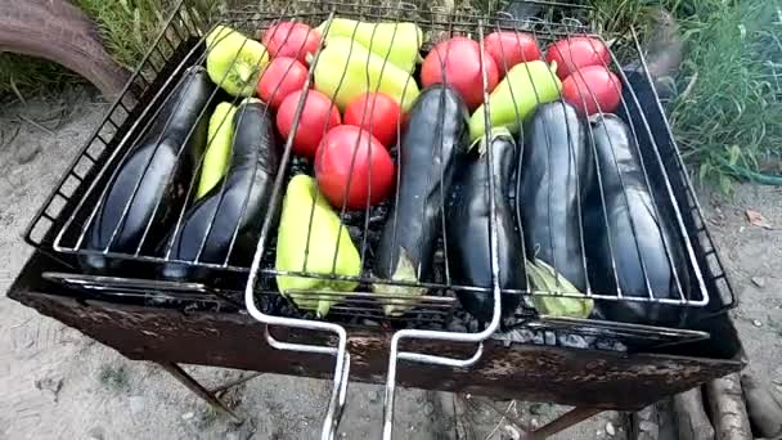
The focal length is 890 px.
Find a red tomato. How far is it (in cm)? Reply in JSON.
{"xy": [353, 170], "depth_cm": 74.4}
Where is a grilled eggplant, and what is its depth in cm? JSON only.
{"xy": [419, 193], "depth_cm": 74.3}
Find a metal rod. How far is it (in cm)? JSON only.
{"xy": [198, 389], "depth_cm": 95.5}
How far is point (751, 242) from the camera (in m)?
1.25
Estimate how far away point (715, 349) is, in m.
0.72
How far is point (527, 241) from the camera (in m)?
0.73
